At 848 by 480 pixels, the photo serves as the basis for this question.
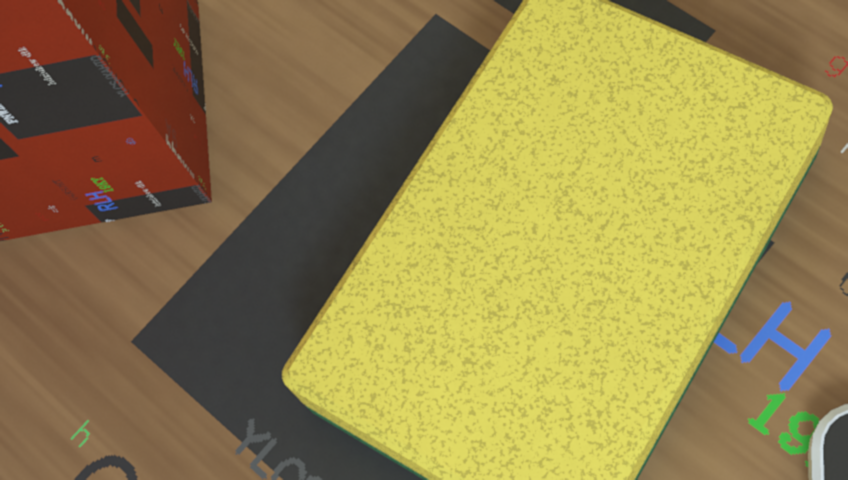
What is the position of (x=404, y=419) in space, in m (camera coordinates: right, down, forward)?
(-0.004, 0.036, 0.248)

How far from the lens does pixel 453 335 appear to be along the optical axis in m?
0.254

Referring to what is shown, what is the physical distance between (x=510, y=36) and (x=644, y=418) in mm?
91

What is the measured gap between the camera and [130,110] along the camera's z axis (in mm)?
256

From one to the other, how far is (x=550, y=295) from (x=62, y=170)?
112mm

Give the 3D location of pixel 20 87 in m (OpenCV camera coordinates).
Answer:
(-0.079, -0.030, 0.243)

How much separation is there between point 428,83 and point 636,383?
0.099 m

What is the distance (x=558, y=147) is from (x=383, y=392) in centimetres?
6.5

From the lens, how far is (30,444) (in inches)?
11.22

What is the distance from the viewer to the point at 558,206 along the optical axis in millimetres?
261

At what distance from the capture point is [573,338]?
249 mm

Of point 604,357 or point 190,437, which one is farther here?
point 190,437

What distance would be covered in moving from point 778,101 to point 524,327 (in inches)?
2.87

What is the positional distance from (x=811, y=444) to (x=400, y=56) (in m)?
0.134

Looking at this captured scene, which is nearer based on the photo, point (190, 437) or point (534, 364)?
point (534, 364)

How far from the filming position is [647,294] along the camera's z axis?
0.822 feet

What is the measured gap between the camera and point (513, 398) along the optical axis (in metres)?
0.247

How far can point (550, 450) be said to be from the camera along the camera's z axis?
24.2 cm

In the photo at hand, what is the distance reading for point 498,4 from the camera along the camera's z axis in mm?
310

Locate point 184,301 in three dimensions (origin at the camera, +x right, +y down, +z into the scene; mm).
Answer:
(-57, 15, 293)
